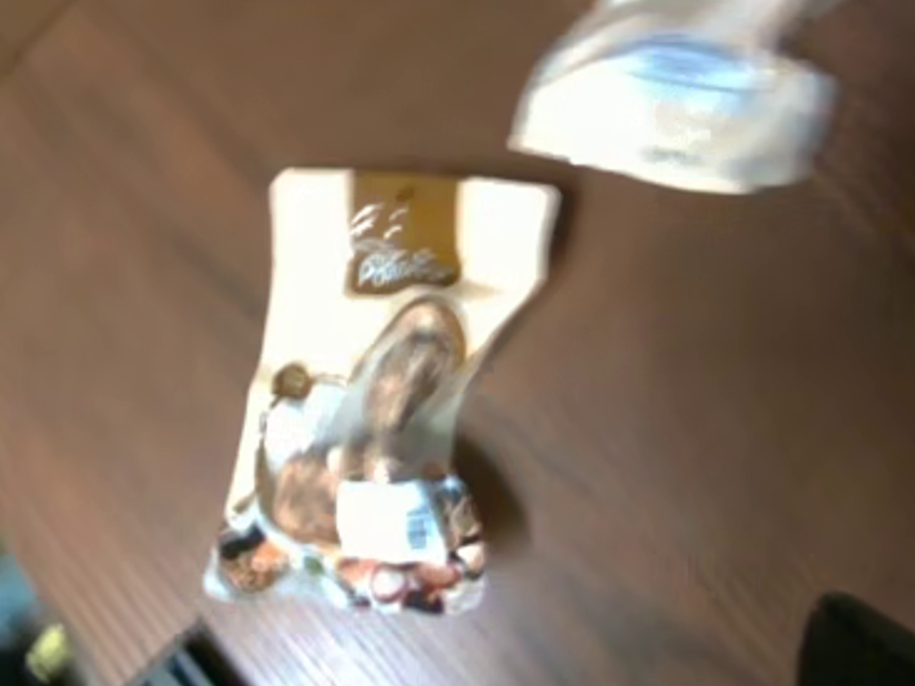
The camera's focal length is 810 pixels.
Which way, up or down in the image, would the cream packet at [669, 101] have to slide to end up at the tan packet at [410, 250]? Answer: down
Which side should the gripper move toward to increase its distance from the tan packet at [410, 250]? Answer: left
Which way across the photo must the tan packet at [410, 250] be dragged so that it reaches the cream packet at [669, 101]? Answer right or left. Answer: right
